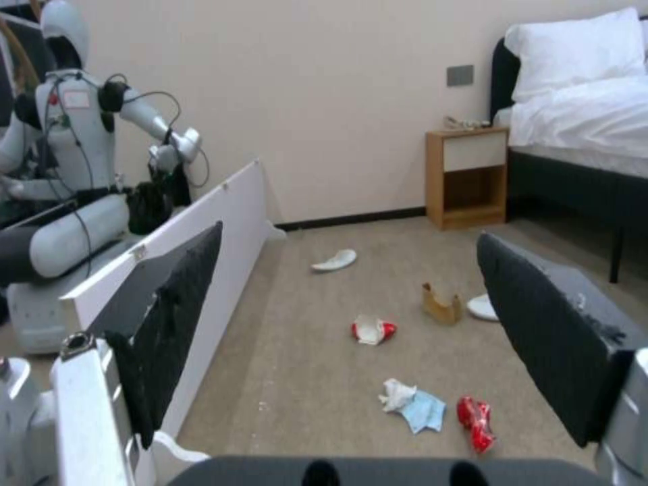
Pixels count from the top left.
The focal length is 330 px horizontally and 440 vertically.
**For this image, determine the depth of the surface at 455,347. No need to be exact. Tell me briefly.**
It's 1.1 metres away.

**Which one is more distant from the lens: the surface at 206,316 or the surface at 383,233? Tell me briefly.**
The surface at 383,233 is more distant.

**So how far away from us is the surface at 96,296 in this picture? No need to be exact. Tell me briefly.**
Close to 0.6 metres.

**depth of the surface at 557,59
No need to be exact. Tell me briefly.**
Depth: 1.9 metres.

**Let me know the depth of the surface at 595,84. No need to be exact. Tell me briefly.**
I'd say 1.7 metres.

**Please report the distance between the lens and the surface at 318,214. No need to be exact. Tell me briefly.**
It's about 2.3 metres away.

